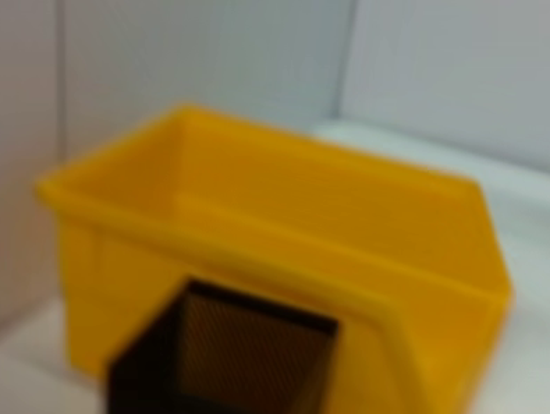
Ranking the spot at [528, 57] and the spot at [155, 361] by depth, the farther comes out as the spot at [528, 57].
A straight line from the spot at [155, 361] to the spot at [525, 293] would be 34.2 cm long.
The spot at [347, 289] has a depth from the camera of 34.8 cm.
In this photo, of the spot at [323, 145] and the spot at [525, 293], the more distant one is the spot at [525, 293].
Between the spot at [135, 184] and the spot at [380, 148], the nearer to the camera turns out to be the spot at [135, 184].
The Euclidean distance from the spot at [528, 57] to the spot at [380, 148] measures 15.5 cm.
